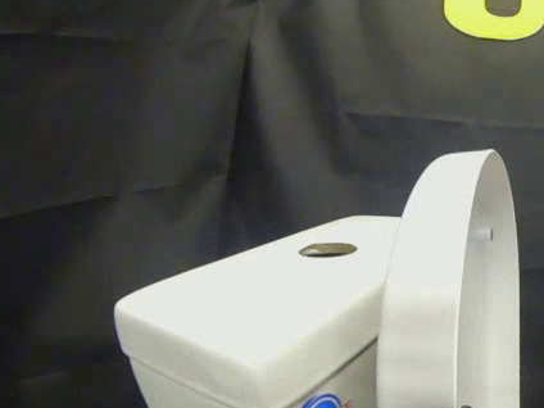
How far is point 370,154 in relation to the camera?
104.4 cm

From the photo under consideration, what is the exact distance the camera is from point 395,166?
1.016m

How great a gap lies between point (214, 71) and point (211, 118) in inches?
5.66

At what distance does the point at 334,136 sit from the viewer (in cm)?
107.9

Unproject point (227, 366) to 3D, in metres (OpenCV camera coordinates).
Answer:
(-0.029, 0.087, 0.191)

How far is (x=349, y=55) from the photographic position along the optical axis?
1.050 m

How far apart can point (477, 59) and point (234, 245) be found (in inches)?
33.91

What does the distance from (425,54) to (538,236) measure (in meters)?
0.631

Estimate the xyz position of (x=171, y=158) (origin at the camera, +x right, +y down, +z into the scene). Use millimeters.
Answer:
(-260, -126, 996)

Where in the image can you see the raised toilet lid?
(449,297)

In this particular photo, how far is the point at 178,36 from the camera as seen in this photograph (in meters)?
0.945

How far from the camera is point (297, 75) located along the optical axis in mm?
1114

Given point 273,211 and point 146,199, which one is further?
point 273,211

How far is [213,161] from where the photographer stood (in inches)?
43.24

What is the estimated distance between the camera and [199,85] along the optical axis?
1.030m

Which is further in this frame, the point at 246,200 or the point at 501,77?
the point at 246,200

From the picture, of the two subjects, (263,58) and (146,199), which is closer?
(146,199)

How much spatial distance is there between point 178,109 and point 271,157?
0.969 ft
